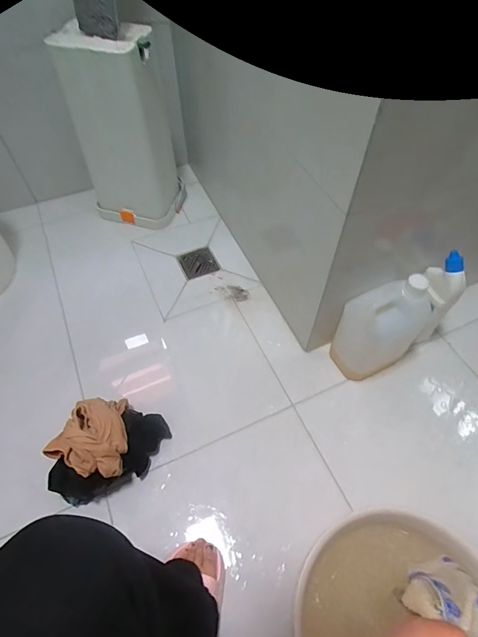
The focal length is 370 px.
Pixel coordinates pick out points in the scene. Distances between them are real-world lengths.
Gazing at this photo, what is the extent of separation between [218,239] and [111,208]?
320mm

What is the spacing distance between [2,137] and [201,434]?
948 mm

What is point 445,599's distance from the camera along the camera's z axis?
344 millimetres

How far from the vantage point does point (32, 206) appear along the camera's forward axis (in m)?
1.117

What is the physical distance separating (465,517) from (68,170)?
4.664 ft

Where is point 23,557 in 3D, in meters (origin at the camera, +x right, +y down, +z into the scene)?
(-0.160, 0.178, 0.276)

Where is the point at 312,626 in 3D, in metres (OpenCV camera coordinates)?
(0.106, 0.441, 0.532)

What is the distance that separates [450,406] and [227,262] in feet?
2.068

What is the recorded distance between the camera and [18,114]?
3.444 feet

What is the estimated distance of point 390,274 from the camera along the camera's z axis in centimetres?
76.7

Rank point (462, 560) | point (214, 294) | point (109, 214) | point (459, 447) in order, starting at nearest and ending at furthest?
point (462, 560), point (459, 447), point (214, 294), point (109, 214)

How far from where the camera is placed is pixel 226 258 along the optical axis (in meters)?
1.023

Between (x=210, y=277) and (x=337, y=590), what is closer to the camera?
(x=337, y=590)

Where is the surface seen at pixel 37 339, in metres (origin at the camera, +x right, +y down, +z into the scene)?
(-0.539, 0.056, 0.994)

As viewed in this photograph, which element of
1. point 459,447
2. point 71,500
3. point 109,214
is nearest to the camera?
point 71,500

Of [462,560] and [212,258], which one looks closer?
[462,560]

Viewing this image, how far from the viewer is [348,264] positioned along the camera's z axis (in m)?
0.766

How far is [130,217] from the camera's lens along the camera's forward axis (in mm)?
1080

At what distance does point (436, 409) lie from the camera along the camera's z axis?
2.537 feet

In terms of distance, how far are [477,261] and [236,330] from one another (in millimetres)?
658

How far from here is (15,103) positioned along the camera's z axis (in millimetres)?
1037

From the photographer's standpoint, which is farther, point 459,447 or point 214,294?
point 214,294

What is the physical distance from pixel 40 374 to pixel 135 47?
804 millimetres
